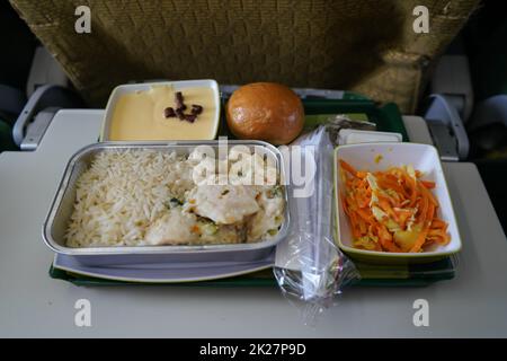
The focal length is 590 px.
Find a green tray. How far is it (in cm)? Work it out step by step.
Location: (269, 281)
Endpoints: (53, 278), (452, 274)
Size in pixels = √((452 − 53)² + (278 − 274)²) = 399 px
True size ≈ 30.6 cm
Distance = focal length × true size / size in pixels = 590 × 30.6 / 399 = 45.2 cm
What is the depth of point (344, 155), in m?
0.507
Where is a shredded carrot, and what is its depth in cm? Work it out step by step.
Location: (392, 210)
Endpoints: (344, 183), (450, 239)
Size in pixels = √((450 − 344)² + (239 − 183)²) = 120 px
True size ≈ 9.5 cm
Distance = focal length × true size / size in pixels = 590 × 9.5 / 120 = 46.7 cm
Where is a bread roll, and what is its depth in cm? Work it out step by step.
Location: (265, 113)
Endpoints: (227, 107), (303, 119)
Size in pixels = √((303 − 227)² + (119 − 107)²) = 77 px
True size ≈ 6.8 cm
Distance = focal length × true size / size in pixels = 590 × 6.8 / 77 = 52.1 cm
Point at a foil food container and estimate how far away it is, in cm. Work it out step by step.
Location: (151, 253)
Endpoints: (47, 214), (288, 212)
Size in pixels = √((288 − 47)² + (214 − 212)²) = 241 px
True size ≈ 18.0 cm
Distance = focal length × true size / size in pixels = 590 × 18.0 / 241 = 44.1 cm
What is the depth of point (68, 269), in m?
0.446
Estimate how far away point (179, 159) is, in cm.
50.4
